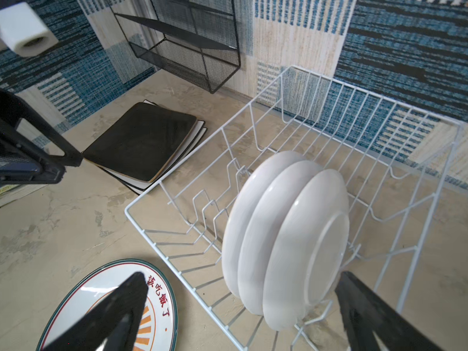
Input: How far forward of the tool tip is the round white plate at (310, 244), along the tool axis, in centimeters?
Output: Approx. 8.9 centimeters.
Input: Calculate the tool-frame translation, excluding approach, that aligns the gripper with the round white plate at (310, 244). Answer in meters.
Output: Right 0.072 meters / down 0.065 meters.
